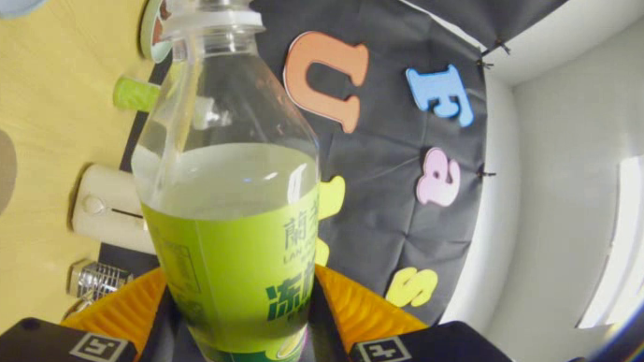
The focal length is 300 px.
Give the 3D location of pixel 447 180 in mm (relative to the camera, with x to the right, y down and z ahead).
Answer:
(506, 10, 1133)

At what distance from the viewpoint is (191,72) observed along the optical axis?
80 millimetres

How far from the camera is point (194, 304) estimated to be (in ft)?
0.319

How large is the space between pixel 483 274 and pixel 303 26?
69.13 inches

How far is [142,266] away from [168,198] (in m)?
0.742

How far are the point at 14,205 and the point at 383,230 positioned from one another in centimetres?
95.5

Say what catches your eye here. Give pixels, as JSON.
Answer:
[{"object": "clear bottle", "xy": [233, 196]}]

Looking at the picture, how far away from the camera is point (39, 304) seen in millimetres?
248

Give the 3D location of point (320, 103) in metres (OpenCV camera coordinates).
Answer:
(0.000, -0.256, 0.853)

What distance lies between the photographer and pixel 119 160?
0.561 meters

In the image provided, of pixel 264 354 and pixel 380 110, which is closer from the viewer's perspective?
pixel 264 354

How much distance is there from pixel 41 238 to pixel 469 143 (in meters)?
1.425

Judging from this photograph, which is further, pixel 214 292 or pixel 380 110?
pixel 380 110

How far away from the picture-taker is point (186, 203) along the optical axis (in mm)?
78

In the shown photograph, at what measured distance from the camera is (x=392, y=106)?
985 millimetres

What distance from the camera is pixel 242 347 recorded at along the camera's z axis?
0.358 ft

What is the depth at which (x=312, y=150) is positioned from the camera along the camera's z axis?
9.6 cm

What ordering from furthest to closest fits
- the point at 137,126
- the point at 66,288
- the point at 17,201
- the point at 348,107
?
1. the point at 348,107
2. the point at 137,126
3. the point at 66,288
4. the point at 17,201
